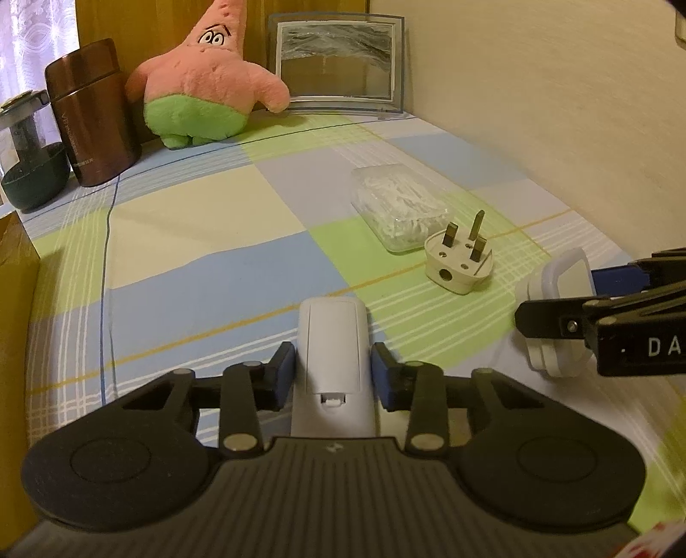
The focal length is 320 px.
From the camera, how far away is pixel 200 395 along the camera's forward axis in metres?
0.087

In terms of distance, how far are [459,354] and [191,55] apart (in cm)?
42.8

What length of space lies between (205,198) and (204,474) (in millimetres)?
285

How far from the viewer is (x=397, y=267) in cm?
22.1

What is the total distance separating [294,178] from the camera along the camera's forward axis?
31.2 cm

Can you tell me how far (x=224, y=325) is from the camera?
18.5 cm

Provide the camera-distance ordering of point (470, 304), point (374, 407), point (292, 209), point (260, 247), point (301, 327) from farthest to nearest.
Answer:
1. point (292, 209)
2. point (260, 247)
3. point (470, 304)
4. point (301, 327)
5. point (374, 407)

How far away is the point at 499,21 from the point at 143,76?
474 millimetres

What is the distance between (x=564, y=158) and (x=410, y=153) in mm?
190

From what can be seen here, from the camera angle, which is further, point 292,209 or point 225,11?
point 225,11

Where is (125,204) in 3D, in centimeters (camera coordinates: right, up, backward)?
(-22.6, 7.5, -29.1)

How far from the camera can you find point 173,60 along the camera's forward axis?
308mm

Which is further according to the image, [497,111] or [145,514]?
[497,111]

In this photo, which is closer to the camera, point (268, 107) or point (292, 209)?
point (292, 209)

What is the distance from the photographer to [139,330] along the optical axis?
180mm

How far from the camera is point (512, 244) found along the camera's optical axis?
24.1 cm

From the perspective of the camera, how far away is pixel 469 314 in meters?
0.190

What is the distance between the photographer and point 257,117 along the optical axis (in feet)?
1.475

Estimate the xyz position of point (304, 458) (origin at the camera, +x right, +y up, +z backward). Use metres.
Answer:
(-0.006, -0.037, -0.056)

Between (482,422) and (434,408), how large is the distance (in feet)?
0.046

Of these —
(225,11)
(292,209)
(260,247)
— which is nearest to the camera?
(260,247)

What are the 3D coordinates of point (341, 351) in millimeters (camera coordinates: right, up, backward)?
(3, -36, -145)

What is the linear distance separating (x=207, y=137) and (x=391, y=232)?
300 mm
